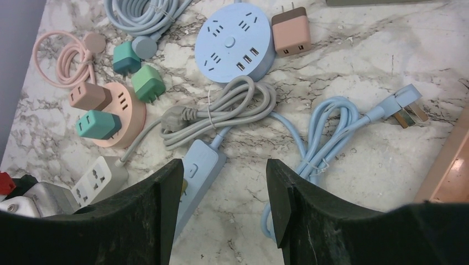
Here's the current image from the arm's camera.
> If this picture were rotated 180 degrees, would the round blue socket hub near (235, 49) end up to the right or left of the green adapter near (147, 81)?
Left.
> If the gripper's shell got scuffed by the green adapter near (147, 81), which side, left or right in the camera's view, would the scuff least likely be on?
Right.
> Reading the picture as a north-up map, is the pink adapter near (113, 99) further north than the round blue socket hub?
No.
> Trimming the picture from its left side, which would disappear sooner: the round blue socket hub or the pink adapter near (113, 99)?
The pink adapter.
